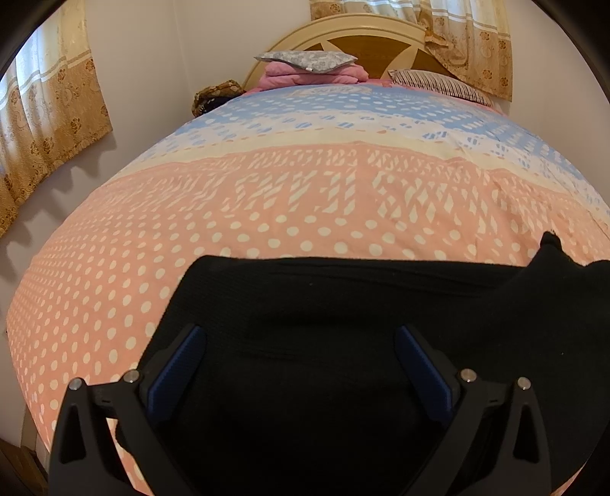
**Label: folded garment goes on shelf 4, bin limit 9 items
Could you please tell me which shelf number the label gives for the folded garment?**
The label gives shelf 4 for the folded garment.

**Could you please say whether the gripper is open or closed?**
The gripper is open, with its two fingers well apart.

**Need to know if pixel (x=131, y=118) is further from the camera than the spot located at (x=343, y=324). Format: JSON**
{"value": true}

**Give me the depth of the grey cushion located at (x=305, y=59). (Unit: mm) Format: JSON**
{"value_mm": 864}

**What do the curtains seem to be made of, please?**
They seem to be made of woven fabric.

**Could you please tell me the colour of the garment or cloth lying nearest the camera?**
Black

